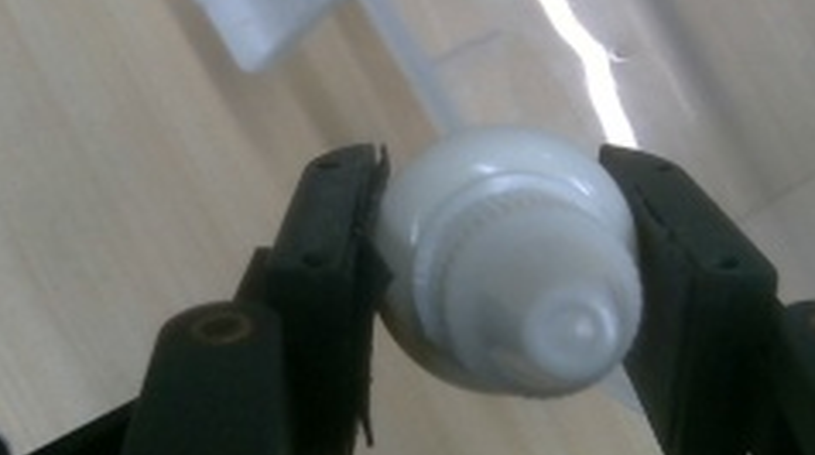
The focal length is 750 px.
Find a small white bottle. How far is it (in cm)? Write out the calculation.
Pixel: (505, 224)
Opposite edges: (388, 261), (635, 261)
Size in the image = 635 − 388 = 247 px
Physical size ≈ 2.6 cm
Depth = focal length × physical size / size in the image = 750 × 2.6 / 247 = 7.9 cm
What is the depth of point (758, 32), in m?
0.26
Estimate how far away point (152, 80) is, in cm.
25.4
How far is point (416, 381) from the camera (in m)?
0.26
